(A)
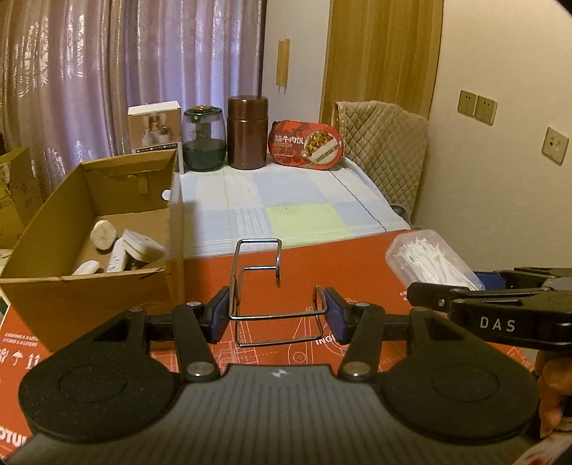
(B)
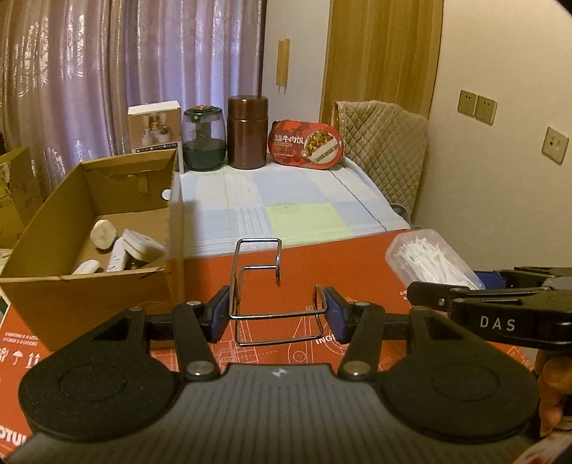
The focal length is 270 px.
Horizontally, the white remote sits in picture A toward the left.
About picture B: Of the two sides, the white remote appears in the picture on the left.
